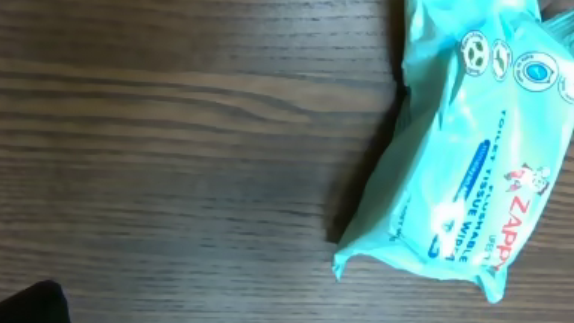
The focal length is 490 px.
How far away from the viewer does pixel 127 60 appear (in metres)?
0.181

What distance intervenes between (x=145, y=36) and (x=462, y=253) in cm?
14.4

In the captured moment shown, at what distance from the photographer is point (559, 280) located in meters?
0.223

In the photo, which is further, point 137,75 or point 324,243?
point 324,243

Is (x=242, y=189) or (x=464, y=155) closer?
(x=464, y=155)

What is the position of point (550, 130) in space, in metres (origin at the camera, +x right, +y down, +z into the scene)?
(0.092, -0.011, 0.163)

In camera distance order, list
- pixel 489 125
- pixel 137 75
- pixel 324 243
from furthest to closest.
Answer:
pixel 324 243
pixel 137 75
pixel 489 125

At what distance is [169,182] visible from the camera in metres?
0.198

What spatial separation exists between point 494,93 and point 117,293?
173 millimetres

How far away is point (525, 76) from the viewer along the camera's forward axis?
15.5 centimetres

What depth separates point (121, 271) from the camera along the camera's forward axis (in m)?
0.211

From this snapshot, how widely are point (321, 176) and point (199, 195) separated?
0.051 meters

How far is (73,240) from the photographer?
20.5 centimetres

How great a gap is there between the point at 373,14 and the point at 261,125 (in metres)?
0.061

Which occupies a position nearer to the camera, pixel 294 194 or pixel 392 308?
pixel 294 194

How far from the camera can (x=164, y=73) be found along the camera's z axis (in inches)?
7.23

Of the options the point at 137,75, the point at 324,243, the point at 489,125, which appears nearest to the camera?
the point at 489,125

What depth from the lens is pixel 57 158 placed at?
19.3 cm

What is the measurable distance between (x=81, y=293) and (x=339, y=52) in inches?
5.87

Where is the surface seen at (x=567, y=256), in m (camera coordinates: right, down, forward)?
(0.130, 0.044, 0.219)

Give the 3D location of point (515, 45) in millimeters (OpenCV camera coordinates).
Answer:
(75, -38, 152)

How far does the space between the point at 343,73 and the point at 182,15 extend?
0.064 m

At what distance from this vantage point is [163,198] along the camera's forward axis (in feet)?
0.658
